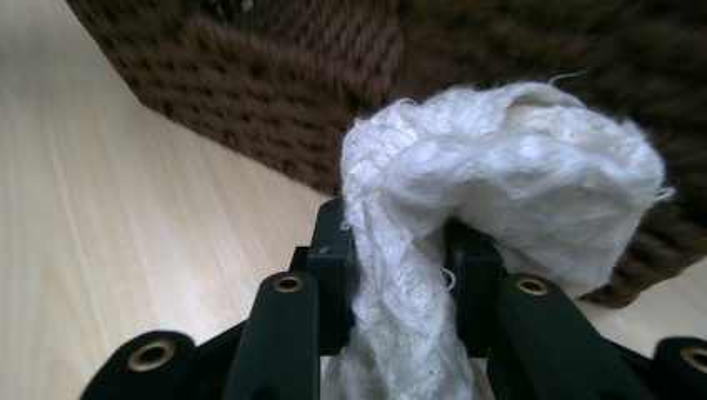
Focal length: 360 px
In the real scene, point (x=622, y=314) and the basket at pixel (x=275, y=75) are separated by 151 millimetres, point to point.
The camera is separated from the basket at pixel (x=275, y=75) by 122 millimetres.
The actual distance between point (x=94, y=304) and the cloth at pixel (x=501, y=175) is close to 164 millimetres.
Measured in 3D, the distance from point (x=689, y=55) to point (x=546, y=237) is 39 millimetres.
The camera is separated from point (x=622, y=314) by 132 millimetres.
